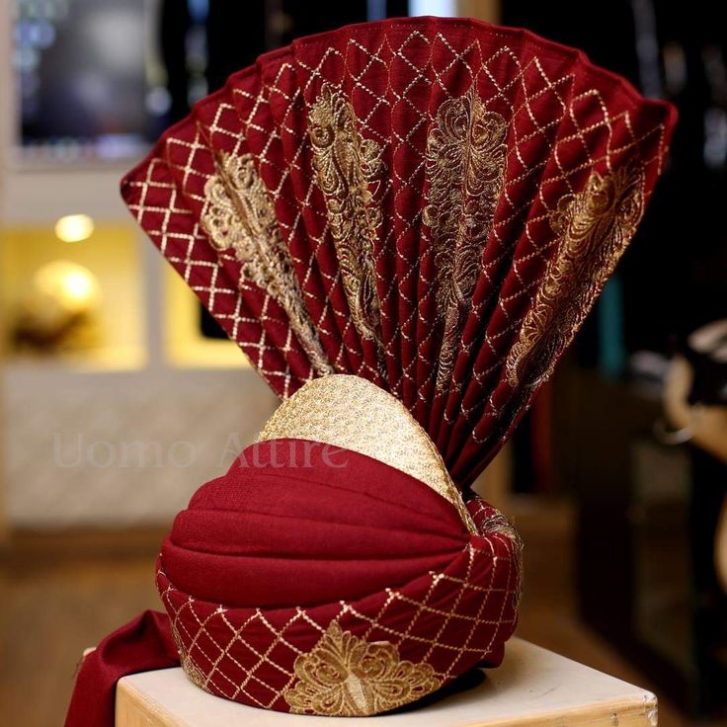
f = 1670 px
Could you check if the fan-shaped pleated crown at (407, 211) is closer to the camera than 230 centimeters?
Yep.
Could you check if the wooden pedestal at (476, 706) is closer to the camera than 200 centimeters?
Yep.
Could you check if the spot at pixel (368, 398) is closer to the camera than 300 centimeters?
Yep.
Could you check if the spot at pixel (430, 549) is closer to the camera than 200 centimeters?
Yep.
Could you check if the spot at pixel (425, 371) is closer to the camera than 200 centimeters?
Yep.
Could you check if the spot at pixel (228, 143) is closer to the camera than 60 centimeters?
Nope.
